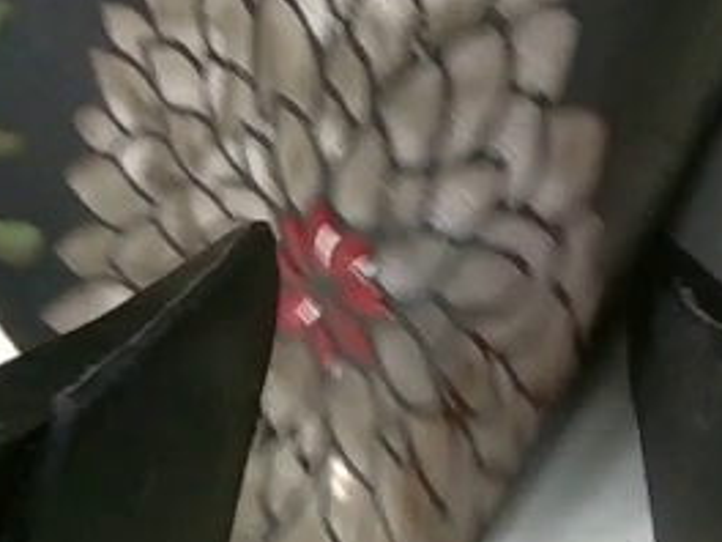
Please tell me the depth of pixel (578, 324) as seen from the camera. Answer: Its depth is about 14.2 centimeters.
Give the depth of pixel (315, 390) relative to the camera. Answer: Its depth is about 18.4 centimeters.
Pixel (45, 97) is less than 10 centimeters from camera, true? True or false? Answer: false
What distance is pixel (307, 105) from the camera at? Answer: Roughly 17.2 centimeters from the viewpoint.
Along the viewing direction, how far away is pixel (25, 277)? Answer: Close to 23.2 centimeters.
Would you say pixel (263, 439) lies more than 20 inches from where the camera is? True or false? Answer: false
